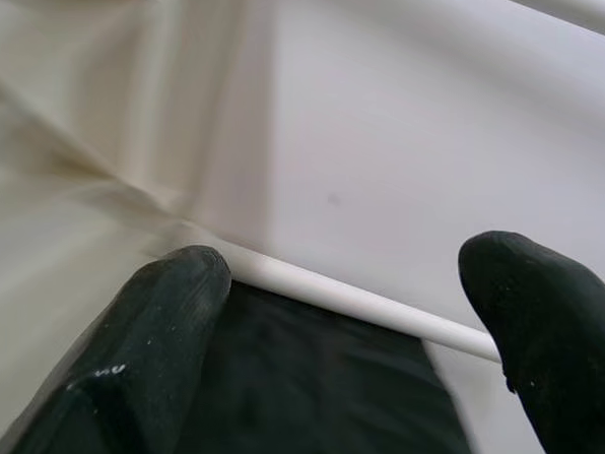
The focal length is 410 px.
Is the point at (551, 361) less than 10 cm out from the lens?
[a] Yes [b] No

a

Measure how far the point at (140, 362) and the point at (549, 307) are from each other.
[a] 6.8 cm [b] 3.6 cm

a

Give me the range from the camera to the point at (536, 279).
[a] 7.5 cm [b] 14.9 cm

a

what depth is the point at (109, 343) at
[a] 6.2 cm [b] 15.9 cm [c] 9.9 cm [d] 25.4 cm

a

